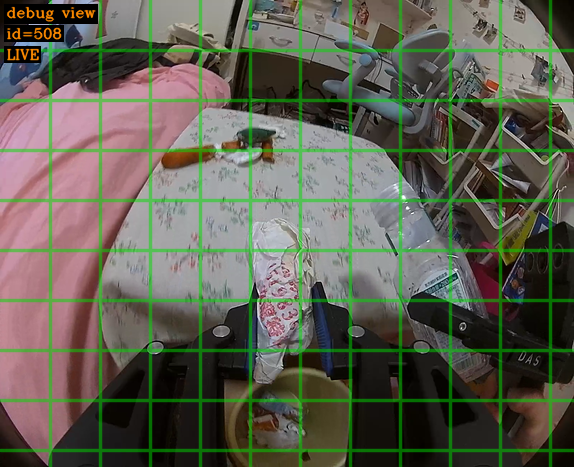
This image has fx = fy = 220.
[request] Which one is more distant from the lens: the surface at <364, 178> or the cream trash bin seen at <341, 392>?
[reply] I think the surface at <364, 178>.
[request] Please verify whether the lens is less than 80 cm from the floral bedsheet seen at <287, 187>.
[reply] Yes
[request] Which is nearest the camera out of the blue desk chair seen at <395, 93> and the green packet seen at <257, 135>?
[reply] The green packet is closer.
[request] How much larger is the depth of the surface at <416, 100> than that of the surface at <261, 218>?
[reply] 39 cm farther.
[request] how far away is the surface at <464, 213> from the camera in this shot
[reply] Close to 80 cm.
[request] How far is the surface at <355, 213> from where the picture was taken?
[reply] The camera is 32 cm from the surface at <355, 213>.
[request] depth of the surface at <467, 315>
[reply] That's 9 cm.
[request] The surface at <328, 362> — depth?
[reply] Maybe 6 cm.
